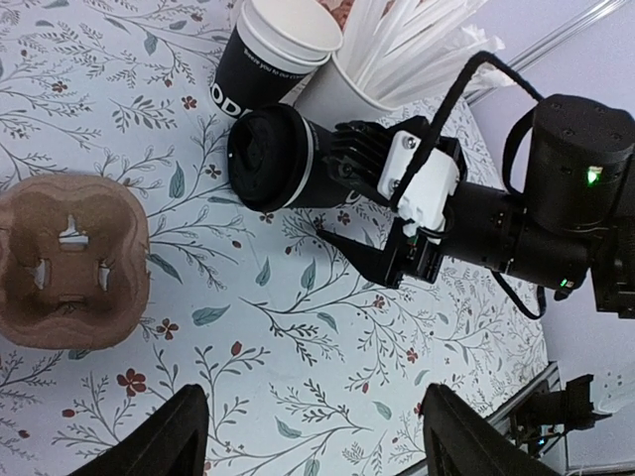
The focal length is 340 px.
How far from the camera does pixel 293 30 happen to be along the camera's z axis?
22.0cm

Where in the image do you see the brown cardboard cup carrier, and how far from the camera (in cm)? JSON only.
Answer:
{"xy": [69, 258], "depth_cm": 18.8}

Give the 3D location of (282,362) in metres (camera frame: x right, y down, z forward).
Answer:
(-0.026, 0.104, 0.257)

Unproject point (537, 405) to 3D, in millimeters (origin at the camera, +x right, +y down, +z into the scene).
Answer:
(383, 295, 443)

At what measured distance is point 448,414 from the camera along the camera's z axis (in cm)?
7.4

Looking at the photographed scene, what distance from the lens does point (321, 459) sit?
0.240 metres

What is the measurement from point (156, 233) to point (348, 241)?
14.5 centimetres

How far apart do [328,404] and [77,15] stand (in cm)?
46.1

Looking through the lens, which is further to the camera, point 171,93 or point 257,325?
point 171,93

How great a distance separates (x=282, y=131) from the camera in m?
0.249

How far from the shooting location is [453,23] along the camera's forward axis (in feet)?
0.779

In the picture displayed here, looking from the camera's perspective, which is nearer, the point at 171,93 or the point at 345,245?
the point at 345,245

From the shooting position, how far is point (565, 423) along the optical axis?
0.389m

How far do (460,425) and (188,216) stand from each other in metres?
0.240

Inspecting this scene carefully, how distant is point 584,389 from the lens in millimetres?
376

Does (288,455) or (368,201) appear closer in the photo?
(288,455)

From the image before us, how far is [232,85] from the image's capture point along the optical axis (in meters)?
0.270

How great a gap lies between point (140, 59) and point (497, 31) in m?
0.760
